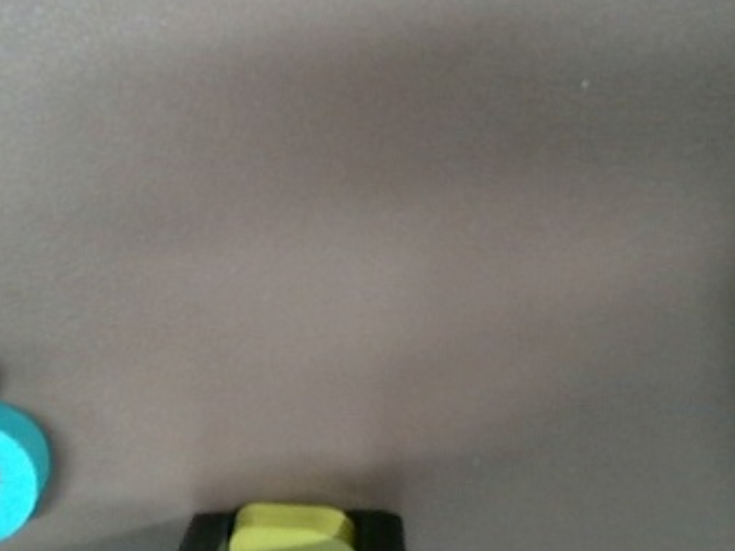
In this image, the depth of the spot at (121, 318) is roughly 14 centimeters.
From where the picture was taken, the spot at (228, 245) is about 14 centimeters away.
Looking through the camera, the spot at (180, 250) is about 14 centimeters away.
The depth of the spot at (587, 47) is 13 centimeters.
